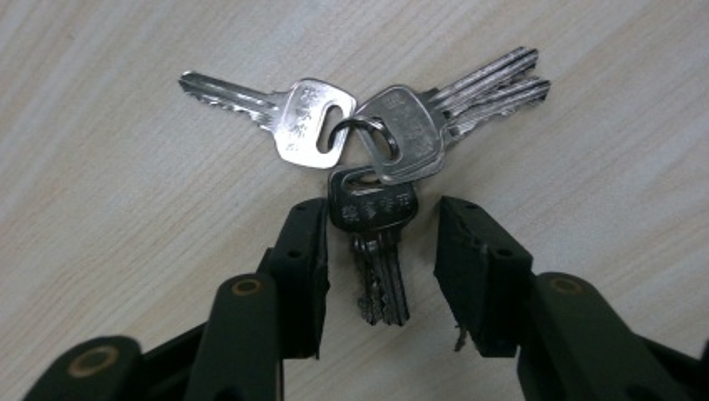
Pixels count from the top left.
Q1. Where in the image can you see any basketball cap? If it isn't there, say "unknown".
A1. unknown

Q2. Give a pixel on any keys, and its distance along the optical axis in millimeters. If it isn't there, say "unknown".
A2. x=377, y=141, 107 mm

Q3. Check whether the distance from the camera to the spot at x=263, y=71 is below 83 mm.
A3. nope

